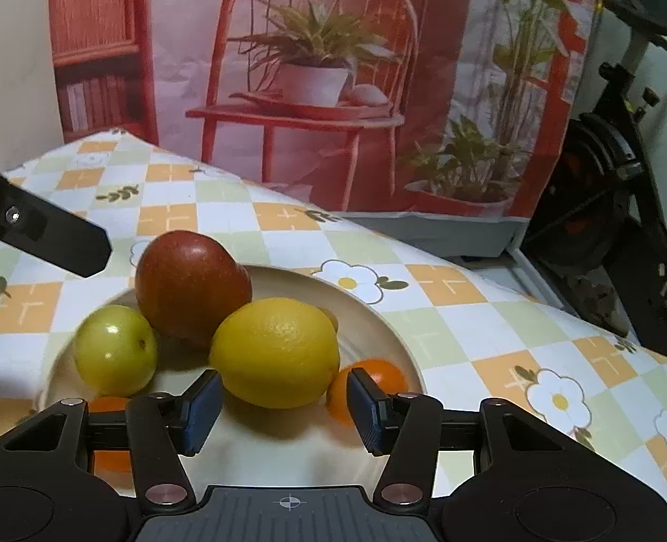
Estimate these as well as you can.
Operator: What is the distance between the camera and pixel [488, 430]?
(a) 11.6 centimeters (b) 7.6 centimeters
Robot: (b)
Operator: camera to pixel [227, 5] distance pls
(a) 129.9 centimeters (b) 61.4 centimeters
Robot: (b)
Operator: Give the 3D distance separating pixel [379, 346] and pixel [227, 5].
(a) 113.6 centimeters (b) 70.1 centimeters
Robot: (b)
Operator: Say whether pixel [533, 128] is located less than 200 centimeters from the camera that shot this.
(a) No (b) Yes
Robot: (b)
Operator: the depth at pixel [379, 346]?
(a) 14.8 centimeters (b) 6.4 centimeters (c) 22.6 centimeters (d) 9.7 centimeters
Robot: (c)
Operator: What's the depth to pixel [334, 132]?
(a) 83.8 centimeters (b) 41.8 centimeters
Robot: (a)
